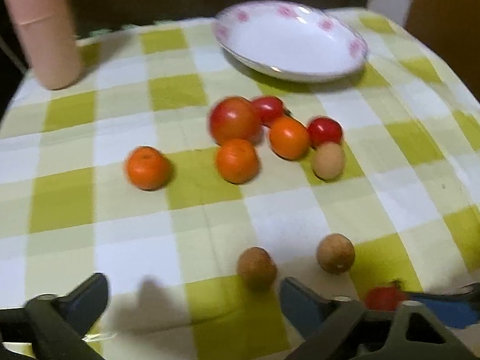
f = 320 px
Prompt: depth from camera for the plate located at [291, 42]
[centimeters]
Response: approx. 35.0 cm

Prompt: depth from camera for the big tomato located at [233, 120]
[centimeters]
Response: approx. 23.8 cm

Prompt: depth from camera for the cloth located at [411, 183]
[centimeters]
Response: approx. 23.8 cm

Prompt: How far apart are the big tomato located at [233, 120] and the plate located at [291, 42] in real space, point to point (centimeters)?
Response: approx. 20.1 cm

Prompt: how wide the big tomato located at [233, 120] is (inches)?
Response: approx. 1.6 in

